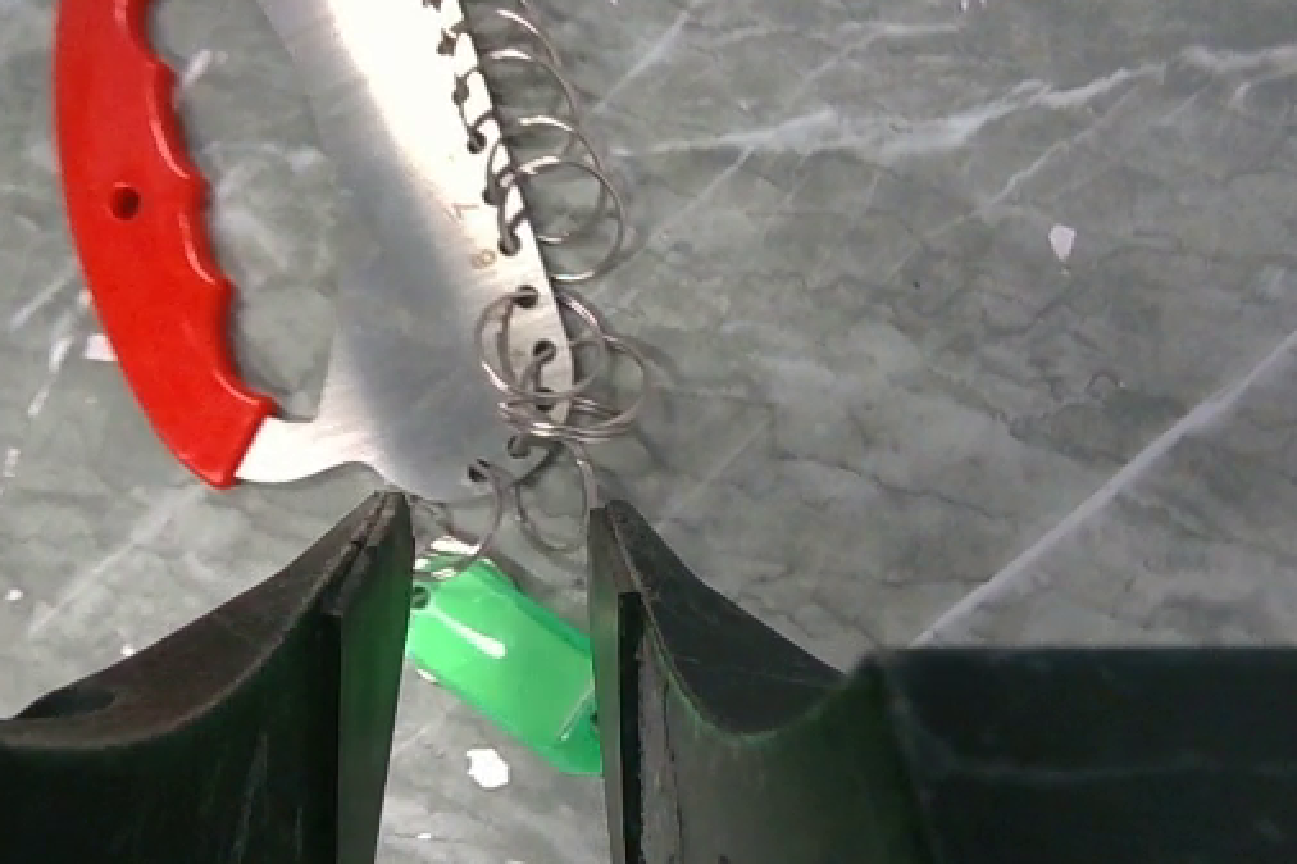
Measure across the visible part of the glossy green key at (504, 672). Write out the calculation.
Real size ≈ 2.1 cm
Edges: (478, 710), (547, 611)
Apparent size = √((547 - 478)² + (710 - 611)²) = 121 px
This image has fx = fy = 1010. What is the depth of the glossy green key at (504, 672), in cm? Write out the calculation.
Depth = focal length × real size / apparent size = 1010 × 2.1 / 121 = 17.5 cm
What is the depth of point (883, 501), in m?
0.165
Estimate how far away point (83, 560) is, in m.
0.200
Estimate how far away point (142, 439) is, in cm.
19.9
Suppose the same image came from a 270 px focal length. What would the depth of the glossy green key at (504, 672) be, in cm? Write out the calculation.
Depth = focal length × real size / apparent size = 270 × 2.1 / 121 = 4.7 cm
